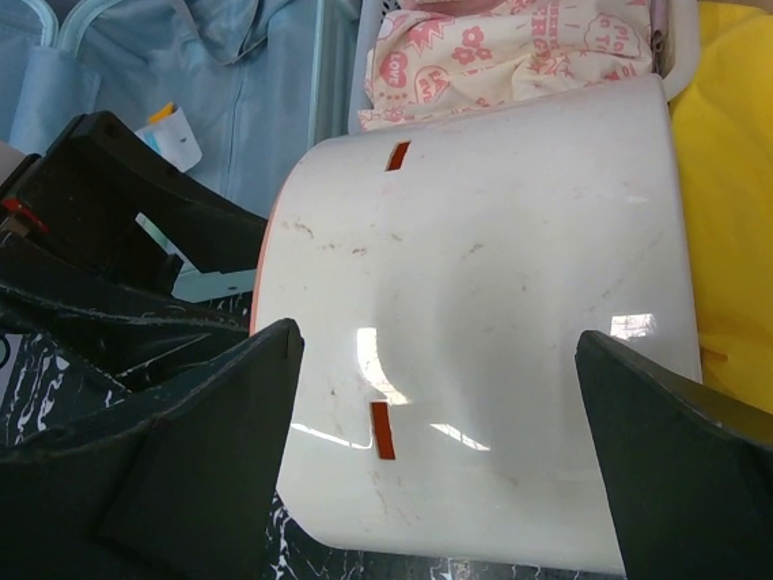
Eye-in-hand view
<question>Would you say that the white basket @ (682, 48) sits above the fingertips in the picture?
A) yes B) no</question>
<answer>A) yes</answer>
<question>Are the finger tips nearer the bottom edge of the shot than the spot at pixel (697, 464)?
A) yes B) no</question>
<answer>B) no</answer>
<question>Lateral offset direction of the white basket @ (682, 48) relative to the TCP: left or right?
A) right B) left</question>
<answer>A) right</answer>
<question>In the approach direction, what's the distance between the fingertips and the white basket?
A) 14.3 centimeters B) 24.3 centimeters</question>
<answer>B) 24.3 centimeters</answer>
